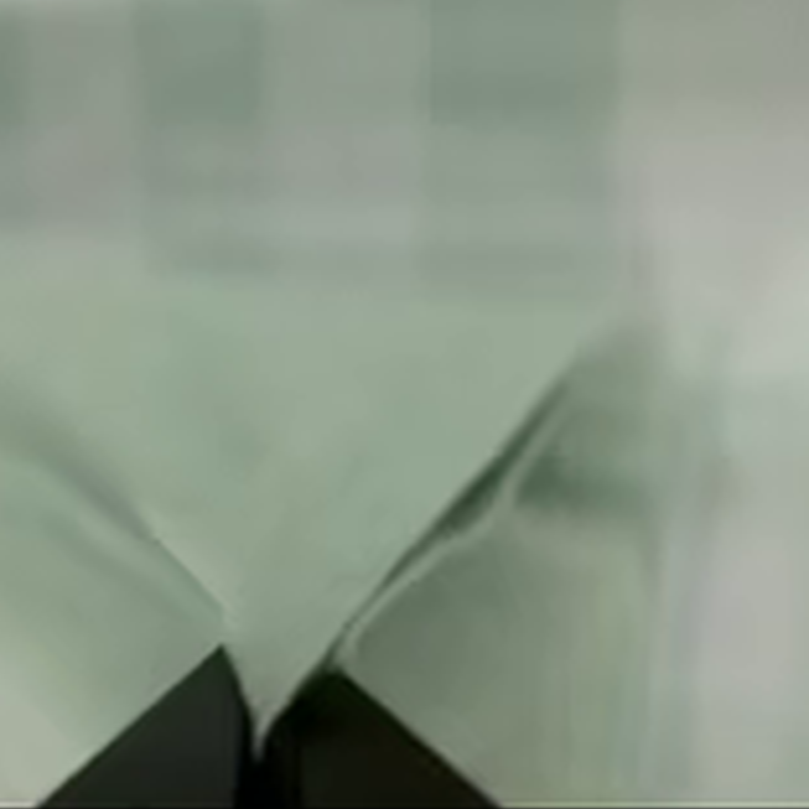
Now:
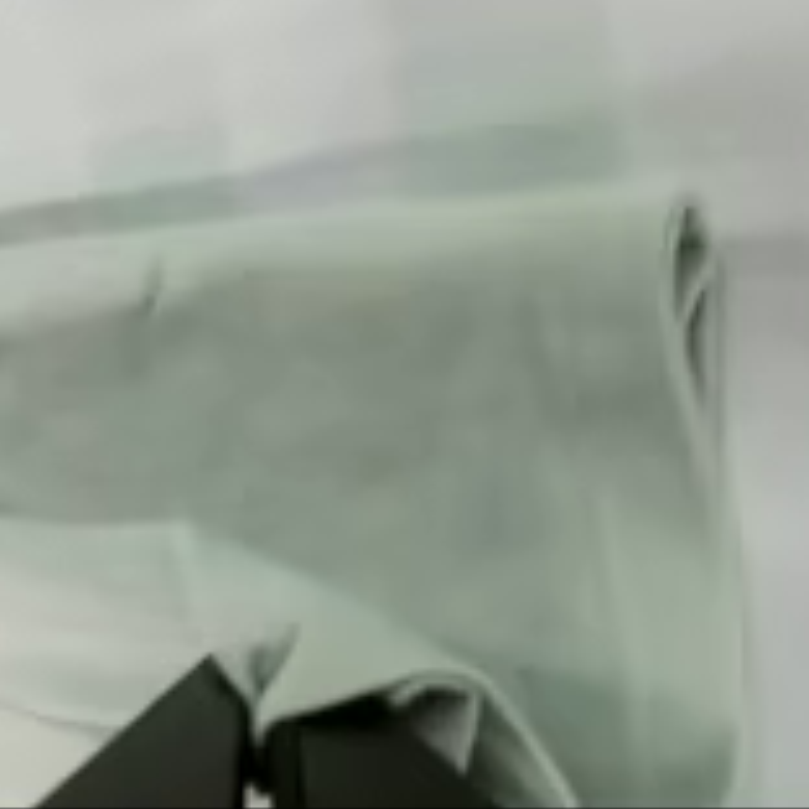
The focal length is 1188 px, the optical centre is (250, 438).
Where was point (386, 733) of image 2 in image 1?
on the gripper
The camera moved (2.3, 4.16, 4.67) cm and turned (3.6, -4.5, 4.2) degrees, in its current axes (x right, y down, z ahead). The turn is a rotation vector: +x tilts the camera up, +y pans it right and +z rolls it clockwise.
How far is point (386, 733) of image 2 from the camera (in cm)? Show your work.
In image 1: it moves with the camera, so can't triangulate
Estimated depth ≈ 15.1 cm
